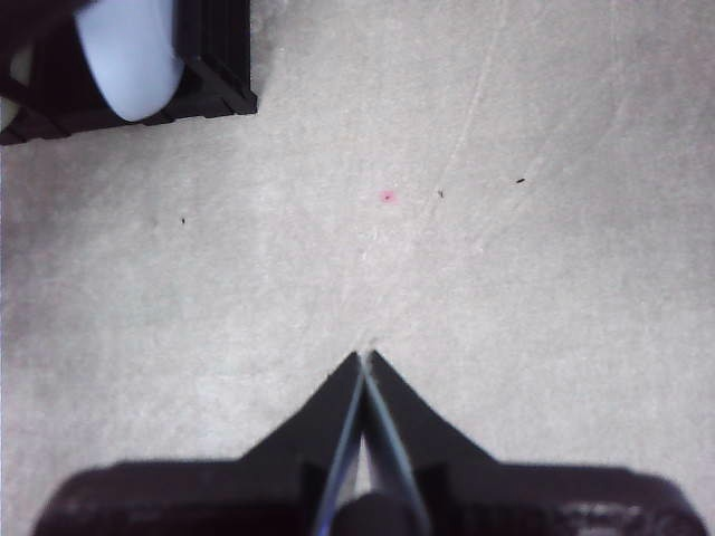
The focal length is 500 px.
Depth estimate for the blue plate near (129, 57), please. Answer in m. 0.266 m
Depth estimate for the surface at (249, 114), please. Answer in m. 0.383 m
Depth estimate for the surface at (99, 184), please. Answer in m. 0.406 m
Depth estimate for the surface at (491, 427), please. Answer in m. 0.321 m
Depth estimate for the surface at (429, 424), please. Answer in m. 0.091 m
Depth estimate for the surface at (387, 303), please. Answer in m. 0.344 m
